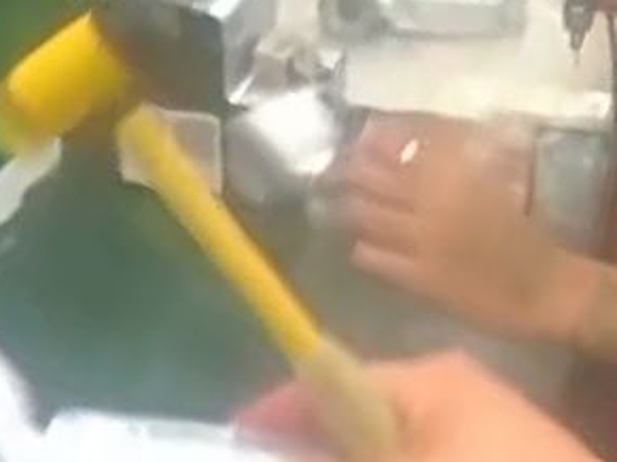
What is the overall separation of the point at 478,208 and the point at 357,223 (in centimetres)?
7.0

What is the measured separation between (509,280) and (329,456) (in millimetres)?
312

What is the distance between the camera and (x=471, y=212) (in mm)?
778

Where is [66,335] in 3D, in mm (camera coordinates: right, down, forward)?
(-161, 71, 971)

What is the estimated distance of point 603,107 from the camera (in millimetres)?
1222

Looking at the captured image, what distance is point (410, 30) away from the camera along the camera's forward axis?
1.33 metres

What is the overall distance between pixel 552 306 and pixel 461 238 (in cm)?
7.2

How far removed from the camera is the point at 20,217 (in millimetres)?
945

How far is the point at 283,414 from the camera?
19.56 inches

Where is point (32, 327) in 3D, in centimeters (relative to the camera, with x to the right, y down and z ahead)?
(-18.2, 6.5, 96.3)

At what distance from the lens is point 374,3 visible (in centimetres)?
132.2

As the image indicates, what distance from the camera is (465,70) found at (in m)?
1.23

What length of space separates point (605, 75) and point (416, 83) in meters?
0.17

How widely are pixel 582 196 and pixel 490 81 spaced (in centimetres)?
15.0

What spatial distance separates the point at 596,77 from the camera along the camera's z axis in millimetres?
1169

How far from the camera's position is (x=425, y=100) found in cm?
122.8

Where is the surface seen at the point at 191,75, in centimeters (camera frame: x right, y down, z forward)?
(-7.9, -10.7, 98.8)
